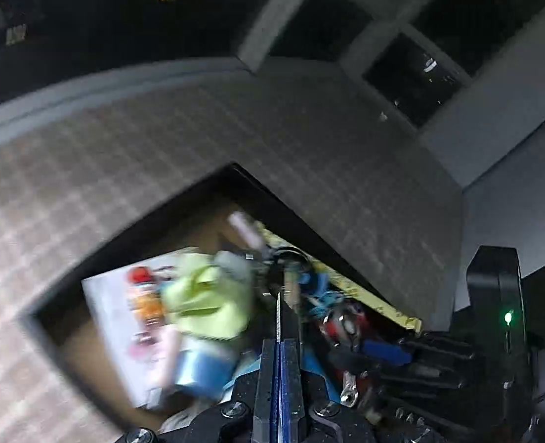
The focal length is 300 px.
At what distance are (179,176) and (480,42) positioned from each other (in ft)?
4.610

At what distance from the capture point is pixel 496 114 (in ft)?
3.296

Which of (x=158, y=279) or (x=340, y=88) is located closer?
(x=158, y=279)

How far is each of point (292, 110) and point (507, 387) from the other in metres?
0.674

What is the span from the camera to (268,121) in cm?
58.9

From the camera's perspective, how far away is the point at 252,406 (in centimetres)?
7.4

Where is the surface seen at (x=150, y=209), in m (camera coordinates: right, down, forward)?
(-0.145, -0.017, 0.340)

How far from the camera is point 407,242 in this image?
582 millimetres

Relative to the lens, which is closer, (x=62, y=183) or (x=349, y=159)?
(x=62, y=183)

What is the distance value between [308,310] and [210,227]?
0.158 metres

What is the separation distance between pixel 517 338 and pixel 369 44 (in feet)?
4.670

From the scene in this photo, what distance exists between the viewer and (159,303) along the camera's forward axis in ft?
0.750

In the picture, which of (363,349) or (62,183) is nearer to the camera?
(363,349)

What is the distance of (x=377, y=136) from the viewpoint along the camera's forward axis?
85.6 centimetres

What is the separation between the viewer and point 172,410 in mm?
214

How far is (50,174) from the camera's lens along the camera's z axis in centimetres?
29.7

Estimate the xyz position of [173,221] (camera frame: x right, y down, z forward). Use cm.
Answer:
(-11.6, -0.2, 34.1)
